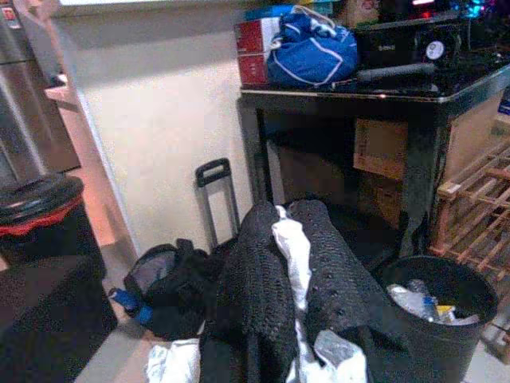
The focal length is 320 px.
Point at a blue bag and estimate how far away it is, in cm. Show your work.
Pixel: (311, 47)
Endpoints: (271, 43), (357, 56)
Size in the image = sqrt((357 - 271)**2 + (56 - 43)**2) = 87 px
Actual size ~ 27.0 cm
Depth = focal length * actual size / size in the image = 320 * 27.0 / 87 = 99.3 cm
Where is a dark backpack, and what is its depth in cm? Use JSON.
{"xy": [171, 287], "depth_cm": 88.1}
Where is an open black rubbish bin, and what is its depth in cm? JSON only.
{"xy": [434, 307], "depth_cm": 80.9}
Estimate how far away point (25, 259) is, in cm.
105.8
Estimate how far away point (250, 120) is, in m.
1.17
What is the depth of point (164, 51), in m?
1.02
